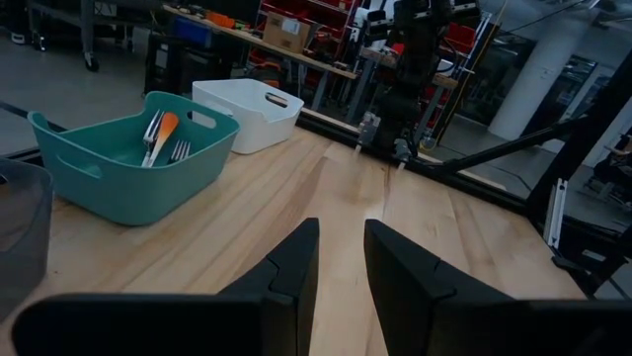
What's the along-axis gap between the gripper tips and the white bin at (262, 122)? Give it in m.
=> The axial distance from the jaws to the white bin at (262, 122) is 0.431 meters.
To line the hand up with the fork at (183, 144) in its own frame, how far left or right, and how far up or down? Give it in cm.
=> The sideways and vertical offset from the gripper's axis to the fork at (183, 144) is 21.0 centimeters left and 5.4 centimeters down.
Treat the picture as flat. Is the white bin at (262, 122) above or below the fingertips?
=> The white bin at (262, 122) appears above the fingertips in the picture.
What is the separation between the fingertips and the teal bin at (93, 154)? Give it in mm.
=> Measured from the fingertips, the teal bin at (93, 154) is 263 millimeters away.
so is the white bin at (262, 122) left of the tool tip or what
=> yep
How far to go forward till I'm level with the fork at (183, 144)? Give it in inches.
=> Projected onto the approach axis, the distance from the fingertips to the fork at (183, 144) comes to 14.2 inches.
